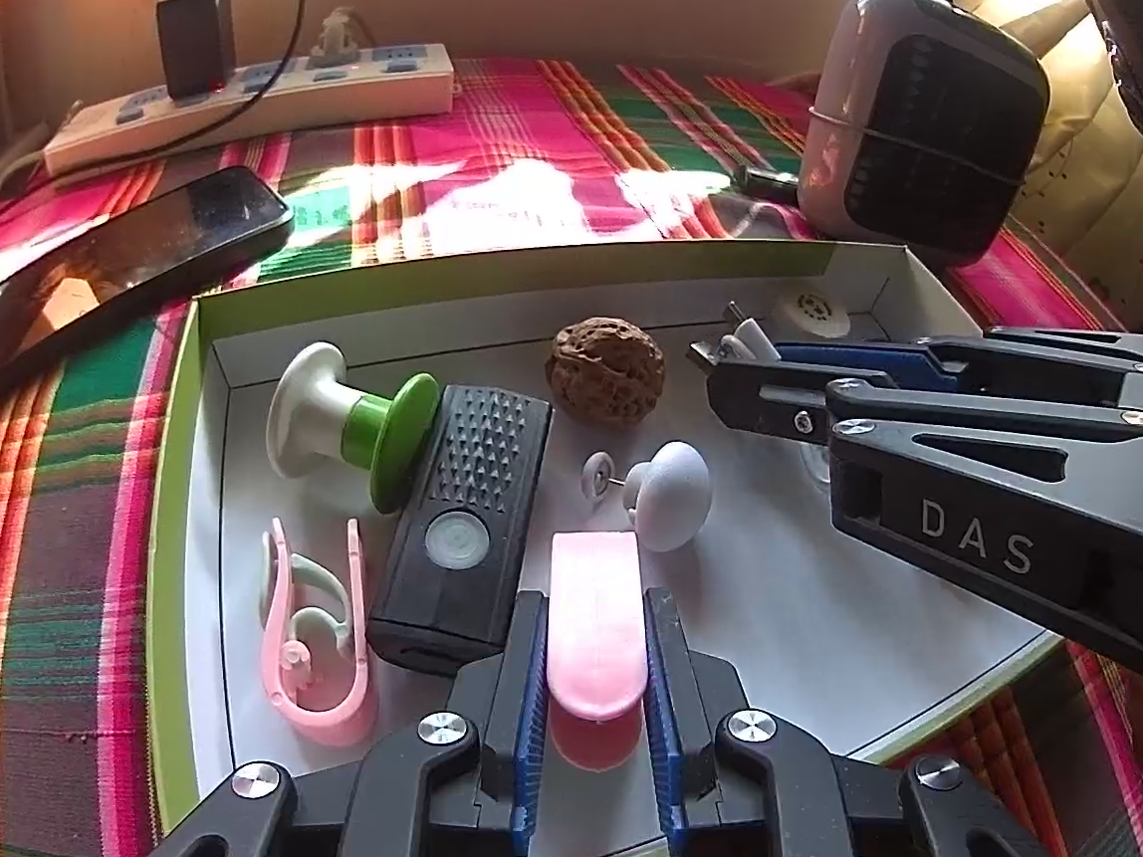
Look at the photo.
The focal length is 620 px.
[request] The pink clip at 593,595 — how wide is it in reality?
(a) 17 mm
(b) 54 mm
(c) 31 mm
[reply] a
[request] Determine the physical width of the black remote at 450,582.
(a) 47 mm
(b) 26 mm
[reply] b
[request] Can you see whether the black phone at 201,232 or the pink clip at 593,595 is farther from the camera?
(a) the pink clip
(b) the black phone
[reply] b
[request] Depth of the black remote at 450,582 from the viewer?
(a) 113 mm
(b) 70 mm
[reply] a
